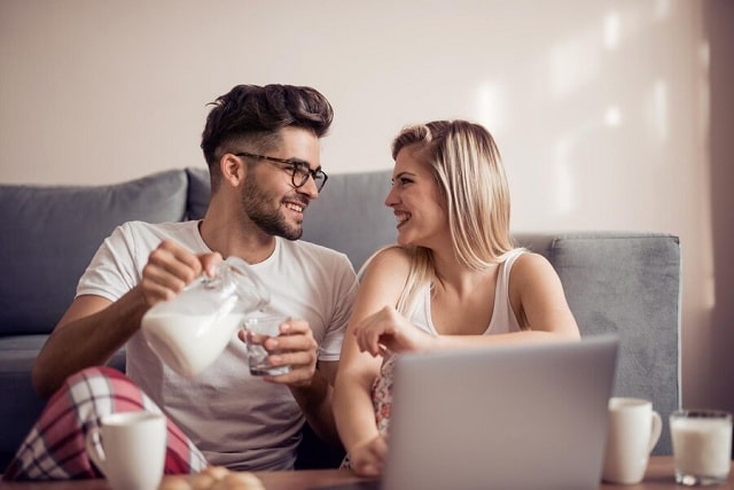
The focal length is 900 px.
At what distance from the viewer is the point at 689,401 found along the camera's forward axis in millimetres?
3119

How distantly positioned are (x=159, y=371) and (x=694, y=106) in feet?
7.19

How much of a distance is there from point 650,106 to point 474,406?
8.17ft

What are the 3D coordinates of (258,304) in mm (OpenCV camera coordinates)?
(-148, 81, 1228)

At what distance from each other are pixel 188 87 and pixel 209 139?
1.00 meters

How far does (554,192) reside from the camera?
311 centimetres

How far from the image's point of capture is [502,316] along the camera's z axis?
1713 millimetres

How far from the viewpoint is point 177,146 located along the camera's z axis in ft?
9.86

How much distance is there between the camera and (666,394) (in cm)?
204

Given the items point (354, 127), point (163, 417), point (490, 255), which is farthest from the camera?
point (354, 127)

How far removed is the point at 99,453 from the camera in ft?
3.44

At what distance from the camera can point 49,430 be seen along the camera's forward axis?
1170 millimetres

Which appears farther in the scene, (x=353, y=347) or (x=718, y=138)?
(x=718, y=138)

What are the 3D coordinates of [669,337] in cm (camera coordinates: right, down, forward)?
(69, 21, 205)

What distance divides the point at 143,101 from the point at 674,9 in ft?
6.08

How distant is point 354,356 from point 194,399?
1.35 feet

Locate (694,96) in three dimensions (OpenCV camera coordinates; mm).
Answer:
(1146, -518, 3146)

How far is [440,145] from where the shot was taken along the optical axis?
5.88 feet

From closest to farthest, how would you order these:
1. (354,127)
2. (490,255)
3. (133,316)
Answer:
(133,316)
(490,255)
(354,127)

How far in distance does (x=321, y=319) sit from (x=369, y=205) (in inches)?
27.1

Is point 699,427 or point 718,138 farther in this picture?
point 718,138

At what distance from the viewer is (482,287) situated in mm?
1763

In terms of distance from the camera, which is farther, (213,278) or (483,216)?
(483,216)
